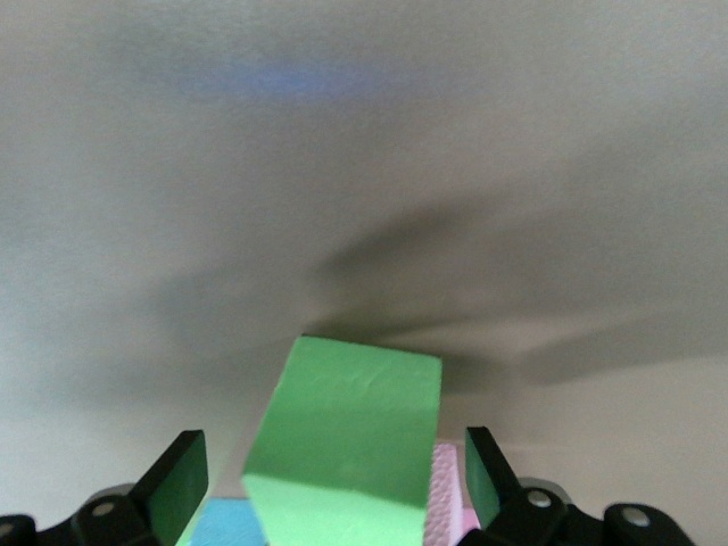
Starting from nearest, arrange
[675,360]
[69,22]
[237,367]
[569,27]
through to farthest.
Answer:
[569,27], [69,22], [675,360], [237,367]

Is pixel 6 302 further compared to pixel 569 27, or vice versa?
pixel 6 302

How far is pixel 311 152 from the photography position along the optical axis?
13.0cm

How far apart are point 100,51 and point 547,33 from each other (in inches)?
4.67

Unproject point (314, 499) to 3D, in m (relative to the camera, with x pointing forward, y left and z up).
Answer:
(0.131, 0.016, -0.068)

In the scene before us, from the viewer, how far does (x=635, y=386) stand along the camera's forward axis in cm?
16.4

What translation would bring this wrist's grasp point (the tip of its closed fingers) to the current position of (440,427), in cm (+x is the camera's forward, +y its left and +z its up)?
(4.0, -4.5, -1.1)

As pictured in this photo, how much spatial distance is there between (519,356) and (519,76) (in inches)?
3.98

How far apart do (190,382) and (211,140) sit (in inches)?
5.34

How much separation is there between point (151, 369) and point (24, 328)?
67 mm

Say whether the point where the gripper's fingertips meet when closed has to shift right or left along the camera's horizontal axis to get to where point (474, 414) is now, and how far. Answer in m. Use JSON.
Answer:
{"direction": "right", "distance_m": 0.058}

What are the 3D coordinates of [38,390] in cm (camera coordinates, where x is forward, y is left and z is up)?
(25.7, 19.4, -6.9)

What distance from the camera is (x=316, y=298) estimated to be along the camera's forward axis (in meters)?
0.17

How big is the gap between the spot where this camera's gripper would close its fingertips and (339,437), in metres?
0.02

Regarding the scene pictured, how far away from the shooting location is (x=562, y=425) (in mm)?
186

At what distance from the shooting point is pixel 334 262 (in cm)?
15.4

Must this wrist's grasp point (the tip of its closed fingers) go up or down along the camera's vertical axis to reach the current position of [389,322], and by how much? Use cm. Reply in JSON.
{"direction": "up", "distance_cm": 4.2}

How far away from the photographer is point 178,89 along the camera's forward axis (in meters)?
0.12

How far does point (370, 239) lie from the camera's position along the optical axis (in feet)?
0.48

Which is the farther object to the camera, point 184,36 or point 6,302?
point 6,302

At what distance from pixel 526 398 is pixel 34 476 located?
1.278 feet

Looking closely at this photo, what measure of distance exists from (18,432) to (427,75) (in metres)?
0.36

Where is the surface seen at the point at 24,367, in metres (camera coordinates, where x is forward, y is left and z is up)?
(0.244, 0.191, -0.052)

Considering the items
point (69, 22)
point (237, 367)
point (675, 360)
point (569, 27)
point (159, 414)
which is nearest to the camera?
point (569, 27)

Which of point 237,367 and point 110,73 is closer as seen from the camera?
point 110,73

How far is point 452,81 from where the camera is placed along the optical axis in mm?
110

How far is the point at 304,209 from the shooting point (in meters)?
0.14
